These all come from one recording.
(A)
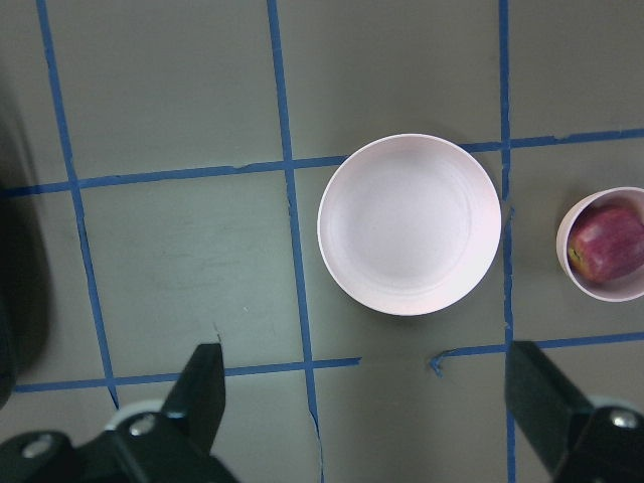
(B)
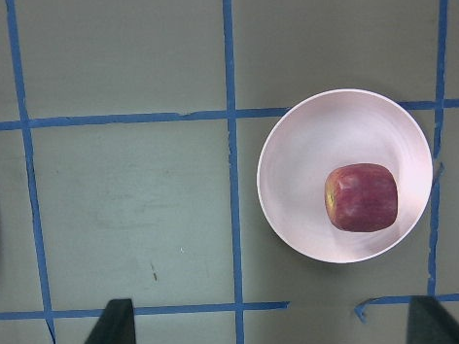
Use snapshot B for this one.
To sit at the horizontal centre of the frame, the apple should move left.
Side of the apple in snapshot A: right.
